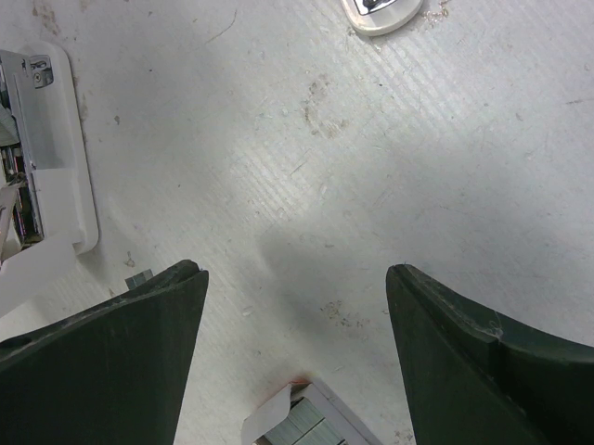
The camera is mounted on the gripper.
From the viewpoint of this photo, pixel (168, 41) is 183 mm away.
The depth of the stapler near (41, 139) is 187 mm.
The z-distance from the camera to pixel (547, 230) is 147 mm.
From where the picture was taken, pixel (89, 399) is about 70 mm away.
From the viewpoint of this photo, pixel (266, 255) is 184 mm away.
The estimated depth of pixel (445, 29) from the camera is 147 mm.
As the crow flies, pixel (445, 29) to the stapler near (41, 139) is 182 mm.
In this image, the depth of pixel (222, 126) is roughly 181 mm.
